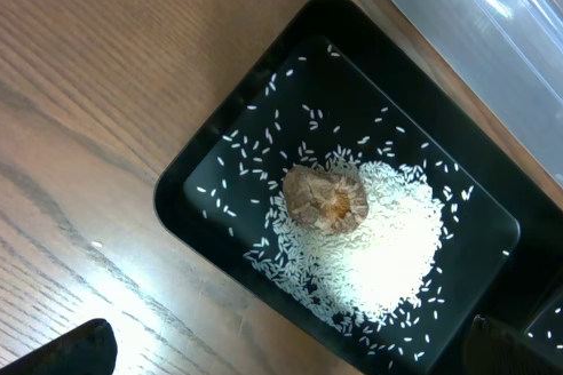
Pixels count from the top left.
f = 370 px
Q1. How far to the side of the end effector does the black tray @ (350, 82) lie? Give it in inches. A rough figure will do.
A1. right by 2

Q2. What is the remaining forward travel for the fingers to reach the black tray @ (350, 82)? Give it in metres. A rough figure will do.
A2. 0.22

